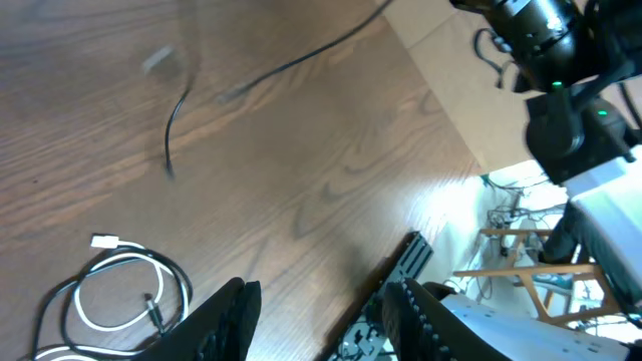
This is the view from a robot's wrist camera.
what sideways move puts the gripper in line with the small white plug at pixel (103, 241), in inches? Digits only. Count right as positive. -10.8
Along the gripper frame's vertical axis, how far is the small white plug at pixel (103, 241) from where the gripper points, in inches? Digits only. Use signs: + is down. 6.8
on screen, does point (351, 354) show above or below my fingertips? below
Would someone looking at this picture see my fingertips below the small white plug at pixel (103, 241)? yes
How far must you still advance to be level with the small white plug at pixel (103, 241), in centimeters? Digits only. 25.7
